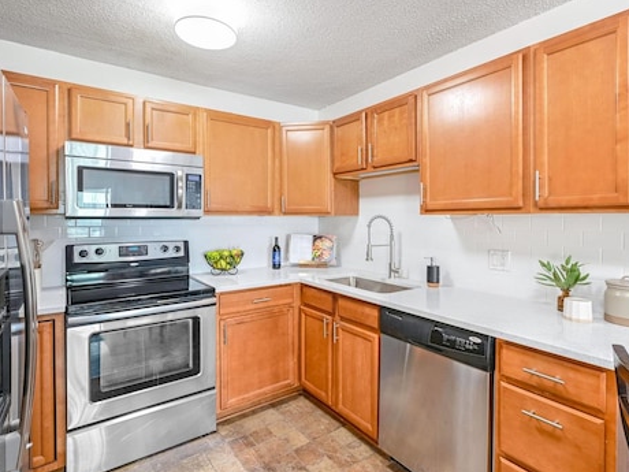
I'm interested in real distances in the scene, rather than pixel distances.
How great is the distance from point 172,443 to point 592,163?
2.57 metres

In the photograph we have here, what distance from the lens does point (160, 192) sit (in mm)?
2283

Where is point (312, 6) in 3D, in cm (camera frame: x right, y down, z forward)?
(-1, -115, 174)

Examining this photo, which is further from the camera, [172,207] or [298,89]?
[298,89]

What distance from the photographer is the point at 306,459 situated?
206 centimetres

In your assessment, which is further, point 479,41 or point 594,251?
point 479,41

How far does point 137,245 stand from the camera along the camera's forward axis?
7.99 feet

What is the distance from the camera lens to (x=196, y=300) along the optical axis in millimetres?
2192

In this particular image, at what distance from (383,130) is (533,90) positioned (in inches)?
38.1

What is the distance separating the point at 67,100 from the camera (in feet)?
6.95

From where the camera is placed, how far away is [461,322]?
5.22 ft

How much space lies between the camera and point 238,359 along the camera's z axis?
2.41 meters

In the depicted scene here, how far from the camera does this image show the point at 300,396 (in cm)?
273

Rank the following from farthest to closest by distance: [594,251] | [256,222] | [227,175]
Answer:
[256,222], [227,175], [594,251]

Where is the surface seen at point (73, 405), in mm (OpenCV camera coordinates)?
(-1222, 855, 1874)

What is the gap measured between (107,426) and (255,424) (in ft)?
2.82

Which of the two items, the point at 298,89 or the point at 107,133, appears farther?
the point at 298,89

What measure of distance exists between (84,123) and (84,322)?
118 cm

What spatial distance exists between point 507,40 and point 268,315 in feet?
7.41

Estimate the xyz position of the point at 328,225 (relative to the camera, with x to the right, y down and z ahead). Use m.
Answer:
(0.14, -0.11, 3.45)

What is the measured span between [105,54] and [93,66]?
184 millimetres

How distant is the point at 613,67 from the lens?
1.35m

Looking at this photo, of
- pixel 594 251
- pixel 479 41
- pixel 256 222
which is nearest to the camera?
pixel 594 251
